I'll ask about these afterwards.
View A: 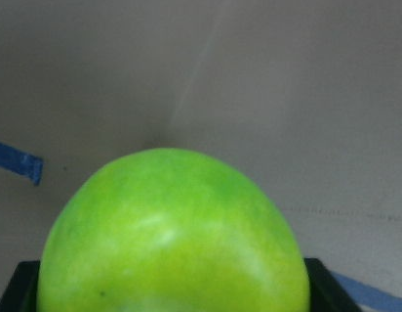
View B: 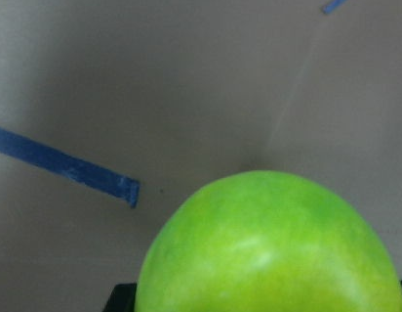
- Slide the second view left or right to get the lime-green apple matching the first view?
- left
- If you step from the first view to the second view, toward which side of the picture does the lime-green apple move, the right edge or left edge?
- right edge
